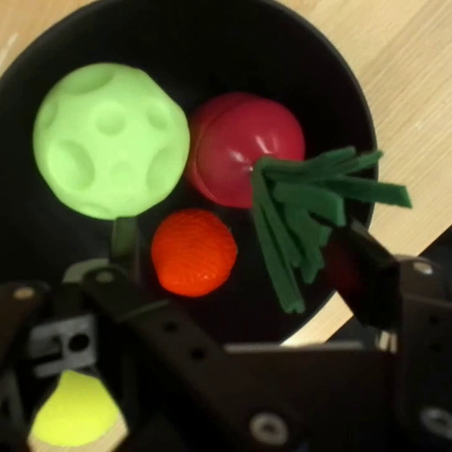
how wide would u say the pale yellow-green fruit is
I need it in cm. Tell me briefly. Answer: It's about 6.2 cm across.
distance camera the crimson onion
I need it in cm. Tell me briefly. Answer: About 18.7 cm.
